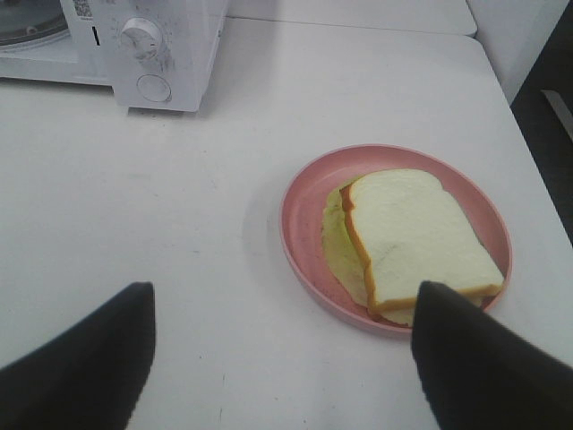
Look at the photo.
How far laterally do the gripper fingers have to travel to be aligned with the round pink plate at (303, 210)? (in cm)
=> Right 2.4cm.
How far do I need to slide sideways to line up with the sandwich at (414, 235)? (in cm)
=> Right 11.2cm.
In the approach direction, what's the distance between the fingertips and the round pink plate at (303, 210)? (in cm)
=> 30.6cm.
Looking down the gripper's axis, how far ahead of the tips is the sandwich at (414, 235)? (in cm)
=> 23.6cm.
